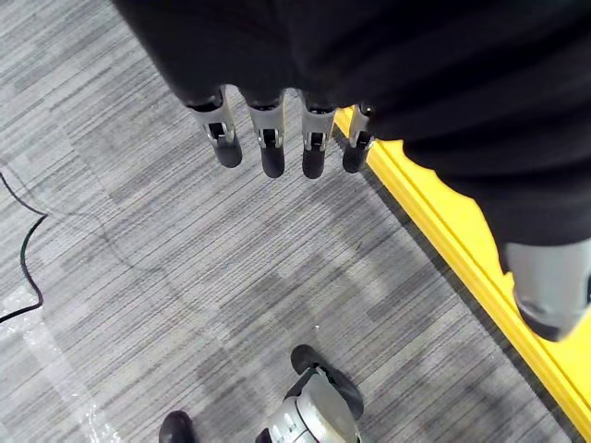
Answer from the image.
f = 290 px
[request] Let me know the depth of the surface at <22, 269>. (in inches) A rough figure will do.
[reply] It's roughly 26 inches from the lens.
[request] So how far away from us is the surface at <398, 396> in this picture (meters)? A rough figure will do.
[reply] The depth is 0.60 meters.
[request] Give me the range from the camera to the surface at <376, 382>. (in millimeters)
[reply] It's about 609 millimeters away.
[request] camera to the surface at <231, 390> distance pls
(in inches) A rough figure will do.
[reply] About 24 inches.
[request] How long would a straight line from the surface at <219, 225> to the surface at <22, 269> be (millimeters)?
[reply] 458 millimeters or so.
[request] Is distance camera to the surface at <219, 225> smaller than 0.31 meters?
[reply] No.
